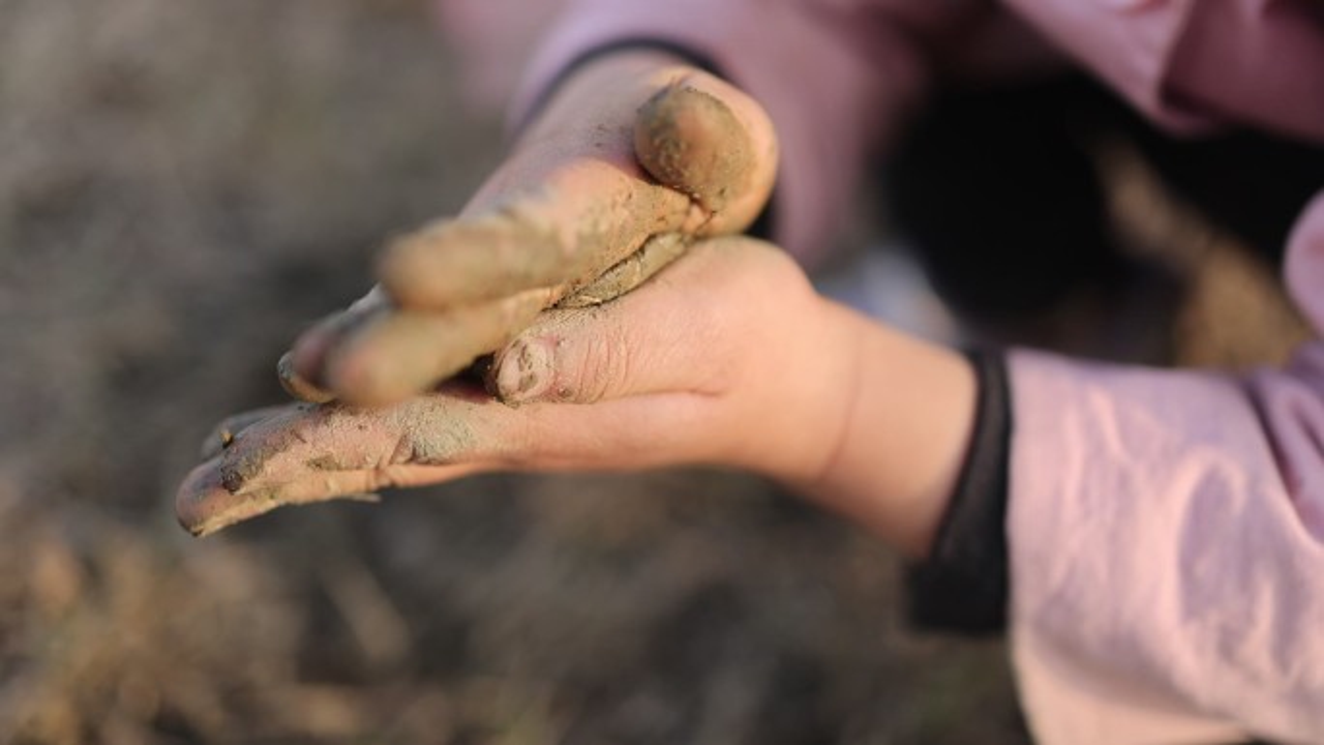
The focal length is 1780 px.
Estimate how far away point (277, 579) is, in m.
0.430
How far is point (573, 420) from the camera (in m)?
0.308
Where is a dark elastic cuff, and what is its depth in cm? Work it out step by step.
Location: (972, 525)
Endpoints: (955, 631), (1001, 353)
Span in pixels = √((1001 − 955)² + (631 − 353)²) = 282 px
True span ≈ 5.6 cm
Depth = focal length × true span / span in pixels = 1780 × 5.6 / 282 = 35.3 cm
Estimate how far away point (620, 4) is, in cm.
40.5
